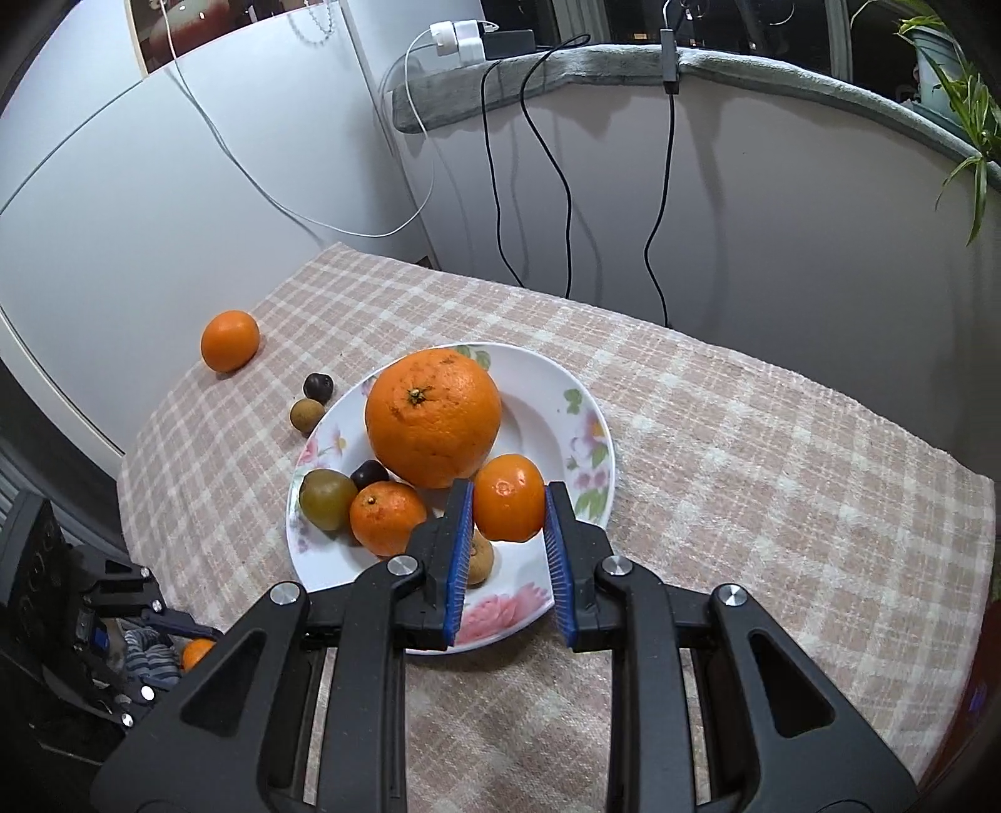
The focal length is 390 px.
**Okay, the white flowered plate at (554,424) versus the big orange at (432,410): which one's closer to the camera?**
The big orange.

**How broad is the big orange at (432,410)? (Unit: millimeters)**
67mm.

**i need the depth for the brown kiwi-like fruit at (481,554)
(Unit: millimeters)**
159mm.

